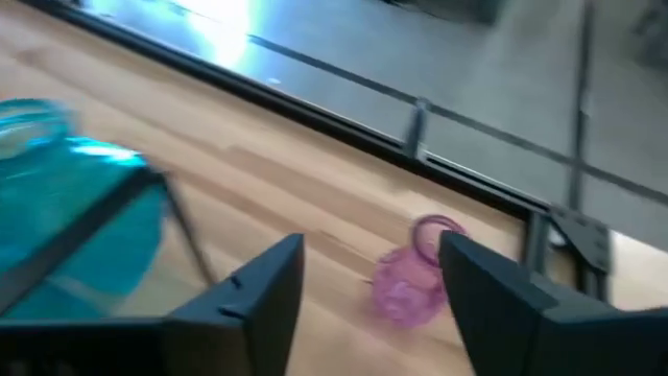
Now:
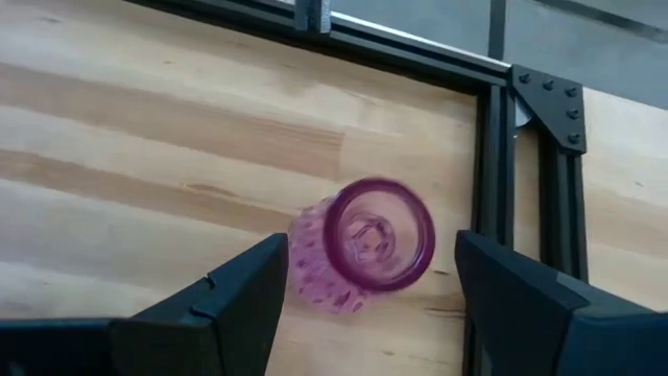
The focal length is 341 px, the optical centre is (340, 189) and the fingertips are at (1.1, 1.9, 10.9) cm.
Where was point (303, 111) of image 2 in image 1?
[398, 204]
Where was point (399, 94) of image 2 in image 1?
[464, 207]
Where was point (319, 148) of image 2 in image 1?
[404, 228]
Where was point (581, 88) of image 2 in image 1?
[609, 229]
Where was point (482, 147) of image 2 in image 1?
[525, 255]
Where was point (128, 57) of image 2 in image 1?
[301, 155]
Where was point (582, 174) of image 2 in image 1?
[611, 293]
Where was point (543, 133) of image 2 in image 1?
[576, 255]
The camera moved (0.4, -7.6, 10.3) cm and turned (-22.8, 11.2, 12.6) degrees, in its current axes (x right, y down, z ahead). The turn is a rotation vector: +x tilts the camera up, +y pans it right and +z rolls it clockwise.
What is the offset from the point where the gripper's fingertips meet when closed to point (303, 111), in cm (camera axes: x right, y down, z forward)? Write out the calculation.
Same point in image 1: (398, 204)
Lens distortion: small
Without the rotation = (398, 204) rotated by (22.8, -11.2, -12.6) degrees = (318, 58)
Disparity in y = 58 - 111 = -53 px
Pixels from centre = 58 - 189 = -131 px
Depth = (focal length * move down - pixels from centre * move ahead) / disparity = (341 * (-7.6) - (-131) * 10.3) / (-53) = (-2591.6 - (-1349.3)) / (-53) = -1242.3 / (-53) = 23.4 cm
Right of the camera = (x - centre x) * depth / focal length = (303 - 340) * 23.4 / 341 = -2.5 cm
Down from the camera = (y - centre y) * depth / focal length = (111 - 189) * 23.4 / 341 = -5.4 cm
Offset = (right, down, depth) - fingertips = (-2.5, -5.4, 23.4) - (1.1, 1.9, 10.9) = (-3.6, -7.3, 12.5) cm
Between the fingers? no
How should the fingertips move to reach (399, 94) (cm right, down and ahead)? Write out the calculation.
Same point in image 1: (464, 207)
Lens distortion: small
Without the rotation = (464, 207) rotated by (22.8, -11.2, -12.6) degrees = (384, 48)
Disparity in y = 48 - 94 = -46 px
Pixels from centre = 48 - 189 = -141 px
Depth = (focal length * move down - pixels from centre * move ahead) / disparity = (341 * (-7.6) - (-141) * 10.3) / (-46) = (-2591.6 - (-1452.3)) / (-46) = -1139.3 / (-46) = 24.8 cm
Right of the camera = (x - centre x) * depth / focal length = (399 - 340) * 24.8 / 341 = 4.3 cm
Down from the camera = (y - centre y) * depth / focal length = (94 - 189) * 24.8 / 341 = -6.9 cm
Offset = (right, down, depth) - fingertips = (4.3, -6.9, 24.8) - (1.1, 1.9, 10.9) = (3.2, -8.8, 13.9) cm
Between the fingers? no
